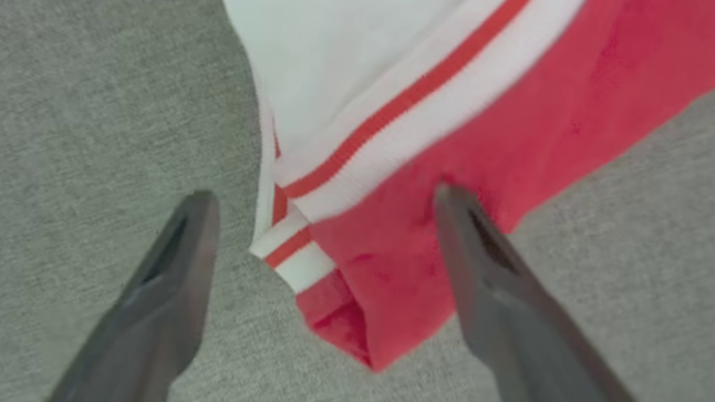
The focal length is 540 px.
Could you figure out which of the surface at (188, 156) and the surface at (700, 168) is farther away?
the surface at (700, 168)

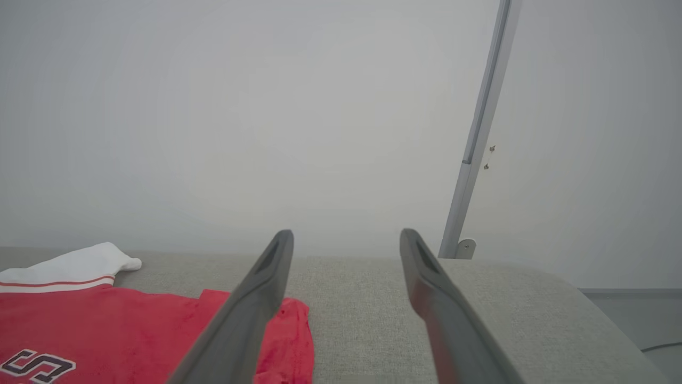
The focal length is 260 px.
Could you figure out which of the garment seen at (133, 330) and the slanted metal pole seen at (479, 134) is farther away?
the slanted metal pole

